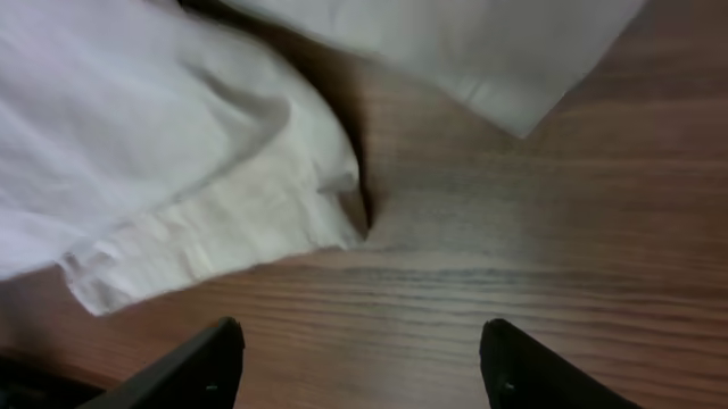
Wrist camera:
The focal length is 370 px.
Is the beige hem near [216, 227] at a distance of less than 0.3 m from the tips of the gripper fingers? Reply YES or NO.
YES
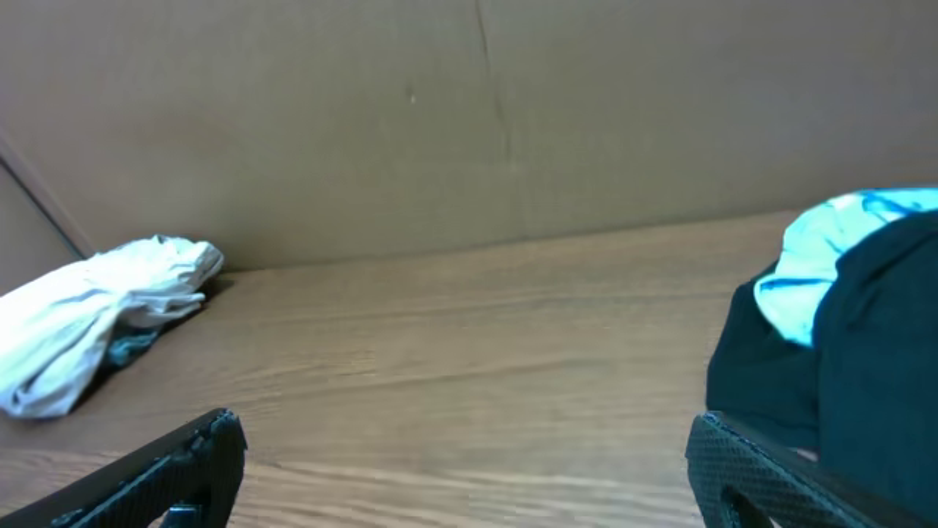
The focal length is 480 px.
Is the black garment near [865, 338] at a distance of less than 0.1 m from the tips of the gripper fingers? Reply YES or NO.
NO
